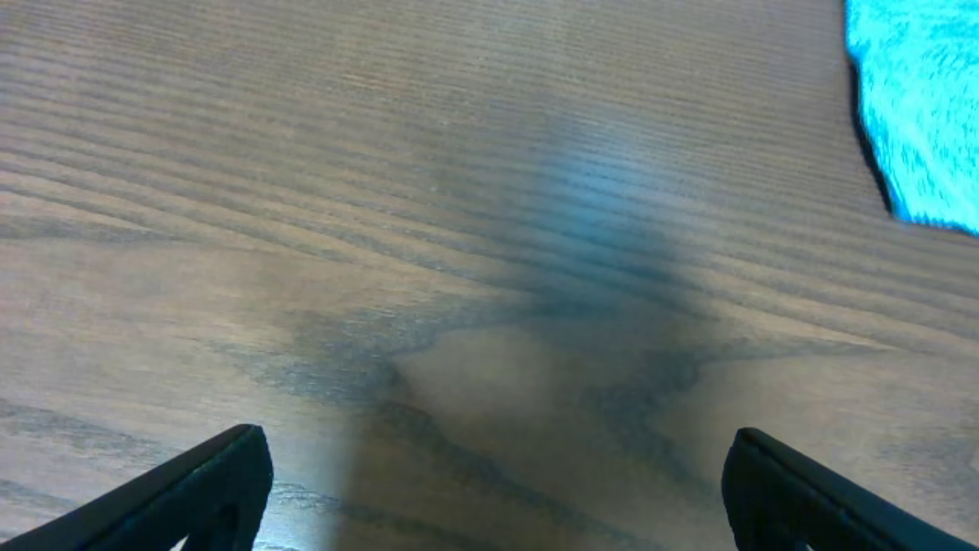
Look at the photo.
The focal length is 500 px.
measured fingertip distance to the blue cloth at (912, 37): 28.4 cm
